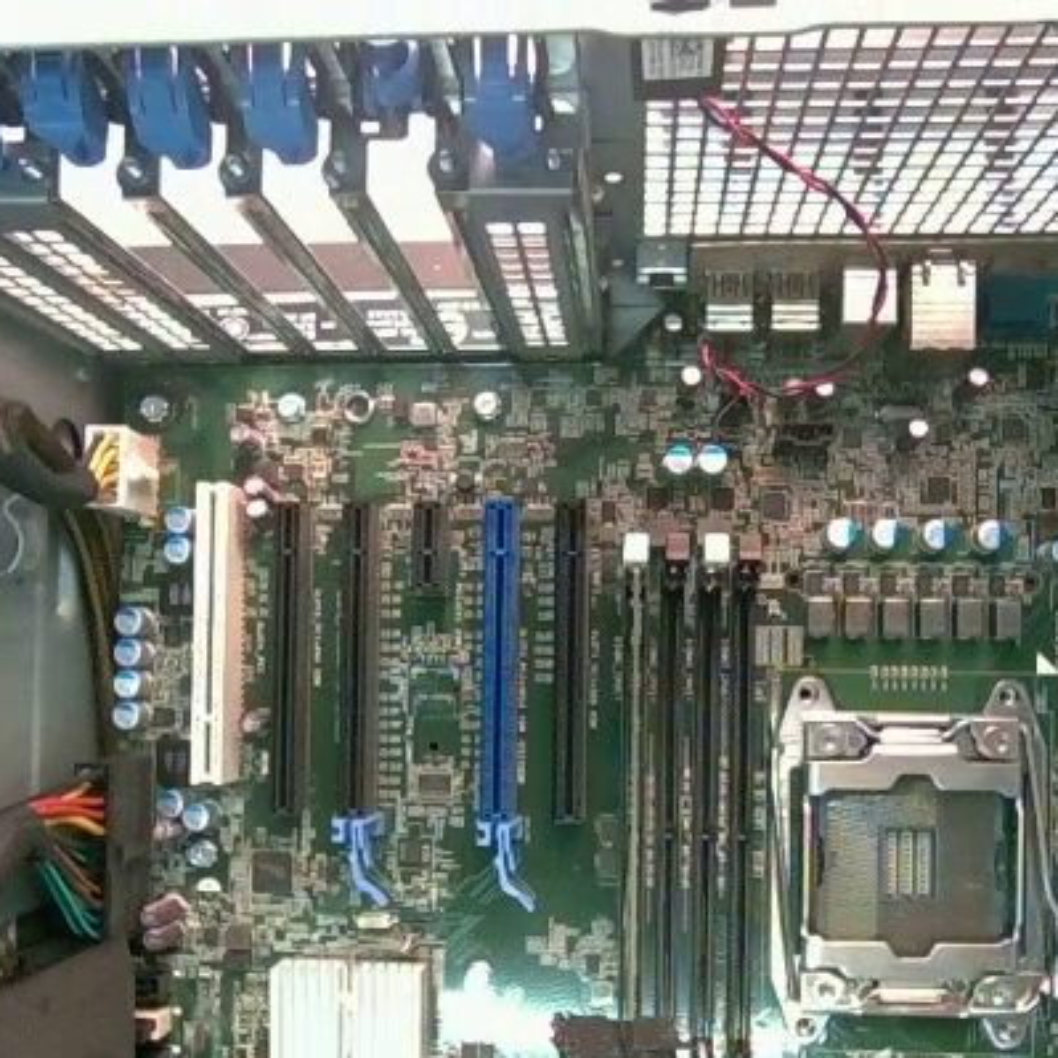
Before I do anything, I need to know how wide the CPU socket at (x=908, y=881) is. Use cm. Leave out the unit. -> 7.4
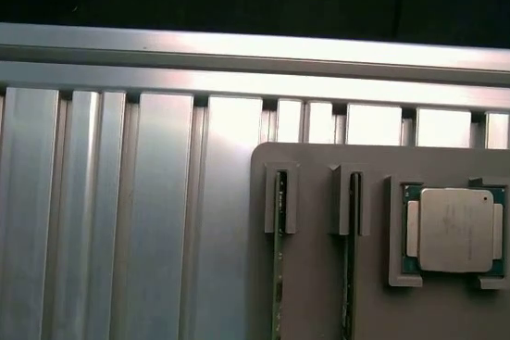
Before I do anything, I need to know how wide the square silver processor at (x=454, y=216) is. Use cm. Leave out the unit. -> 3.7
